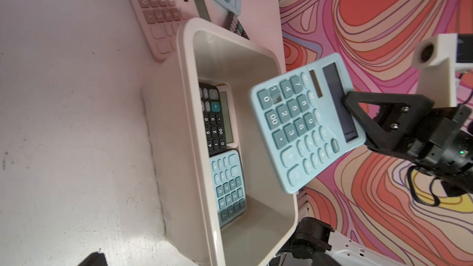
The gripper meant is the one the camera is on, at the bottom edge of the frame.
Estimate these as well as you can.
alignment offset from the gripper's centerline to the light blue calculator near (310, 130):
right 10.9 centimeters and up 0.7 centimeters
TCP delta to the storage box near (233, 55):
right 1.9 centimeters, up 8.1 centimeters and forward 24.2 centimeters
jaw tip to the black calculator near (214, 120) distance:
27.6 centimeters
